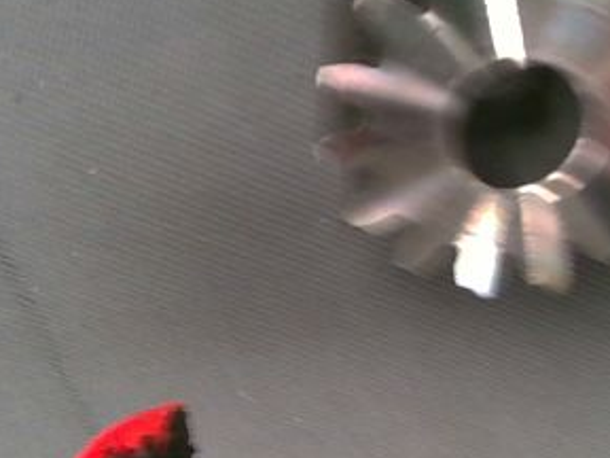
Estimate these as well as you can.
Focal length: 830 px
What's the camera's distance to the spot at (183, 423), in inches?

4.0 in

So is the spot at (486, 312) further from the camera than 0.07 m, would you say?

yes

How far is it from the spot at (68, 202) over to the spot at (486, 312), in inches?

2.6 in

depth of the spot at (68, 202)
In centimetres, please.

12.4 cm

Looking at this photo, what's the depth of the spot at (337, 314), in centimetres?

13.4 cm

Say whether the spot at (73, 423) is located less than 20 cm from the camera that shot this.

yes

